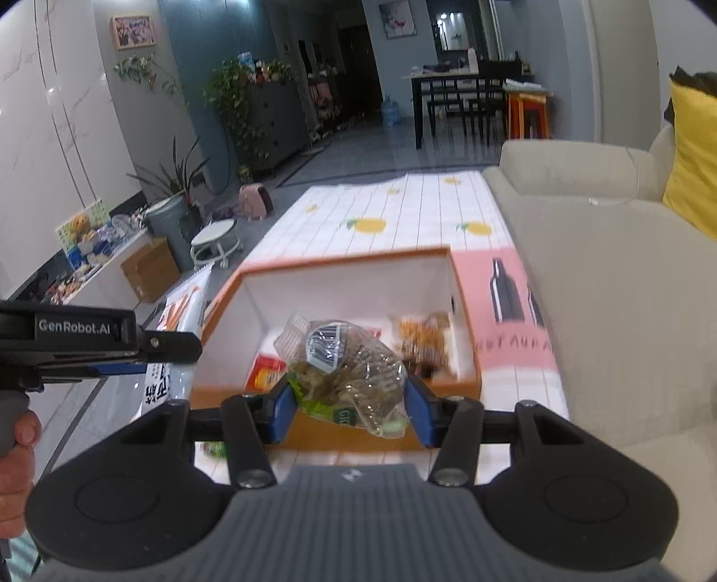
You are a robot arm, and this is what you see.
From where the picture was taken, the beige sofa at (605, 291) is about 44 centimetres away.
Pixel (433, 196) sits 83 centimetres from the camera.
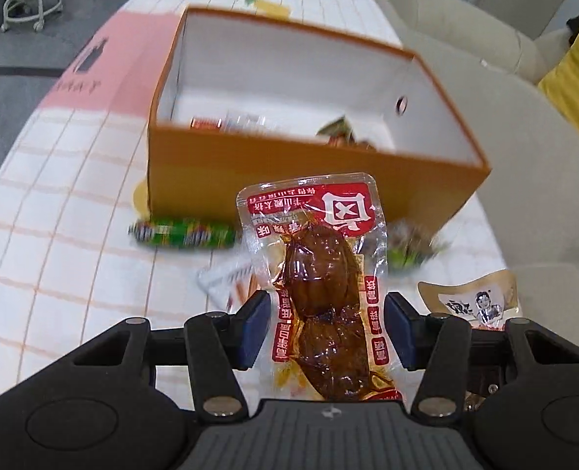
From where the picture was taken, the green sausage stick at (184, 235) is about 29 centimetres away.
The beige sofa at (540, 159) sits 60 centimetres from the camera.
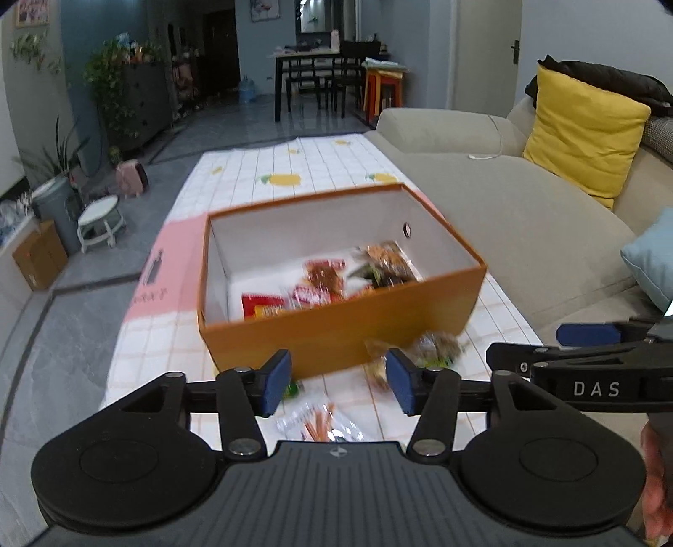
From where the picture was taken, the orange box at (336, 332) is about 29 centimetres away.
The yellow cushion at (584, 134) sits 67 centimetres from the camera.
